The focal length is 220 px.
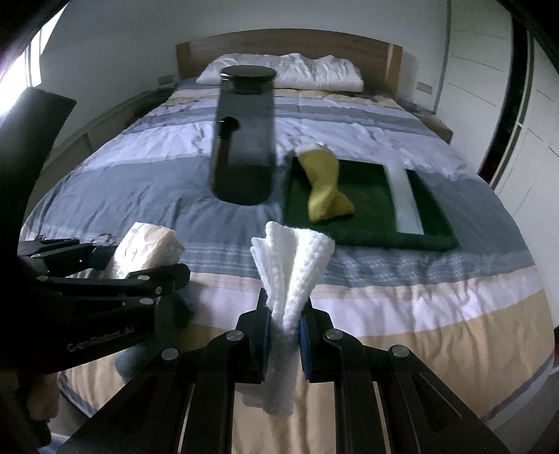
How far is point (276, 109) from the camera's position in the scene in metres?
0.833

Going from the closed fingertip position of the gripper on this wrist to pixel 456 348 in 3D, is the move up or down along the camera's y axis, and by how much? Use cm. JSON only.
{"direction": "down", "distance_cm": 12.2}

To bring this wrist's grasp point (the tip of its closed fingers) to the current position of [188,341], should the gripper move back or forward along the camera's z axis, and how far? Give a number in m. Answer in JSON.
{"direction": "forward", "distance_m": 0.109}

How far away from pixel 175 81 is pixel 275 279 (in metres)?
2.180

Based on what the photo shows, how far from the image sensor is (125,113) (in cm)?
125.6

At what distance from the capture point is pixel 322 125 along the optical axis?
69.3 centimetres

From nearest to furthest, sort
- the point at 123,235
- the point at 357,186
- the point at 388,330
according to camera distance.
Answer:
the point at 388,330 < the point at 123,235 < the point at 357,186

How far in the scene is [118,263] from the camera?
14.2cm

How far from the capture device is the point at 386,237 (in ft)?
1.080

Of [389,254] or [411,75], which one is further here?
[411,75]

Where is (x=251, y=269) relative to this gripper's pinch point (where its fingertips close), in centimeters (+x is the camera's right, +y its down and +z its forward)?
(-4.8, 0.3, 18.3)

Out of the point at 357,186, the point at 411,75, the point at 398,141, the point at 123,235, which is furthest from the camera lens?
the point at 411,75

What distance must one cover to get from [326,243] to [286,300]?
38 mm

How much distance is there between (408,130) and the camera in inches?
29.66

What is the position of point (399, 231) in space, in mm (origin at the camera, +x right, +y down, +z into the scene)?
(204, -17, 352)

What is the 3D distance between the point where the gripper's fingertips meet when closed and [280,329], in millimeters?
31

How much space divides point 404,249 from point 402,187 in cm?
14.3

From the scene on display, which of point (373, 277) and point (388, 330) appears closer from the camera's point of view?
point (388, 330)

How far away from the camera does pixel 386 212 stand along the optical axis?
0.398 m

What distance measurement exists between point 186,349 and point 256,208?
264 mm

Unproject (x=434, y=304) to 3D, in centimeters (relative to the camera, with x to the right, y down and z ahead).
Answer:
(23.2, 9.7, 27.1)

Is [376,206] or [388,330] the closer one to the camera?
[388,330]

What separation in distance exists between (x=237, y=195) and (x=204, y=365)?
353 mm

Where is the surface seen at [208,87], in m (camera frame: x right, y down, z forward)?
(-0.502, -1.028, 1.132)

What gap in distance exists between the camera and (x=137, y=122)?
34.66 inches

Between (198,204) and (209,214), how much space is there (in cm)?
4.0

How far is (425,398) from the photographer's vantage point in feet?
0.149
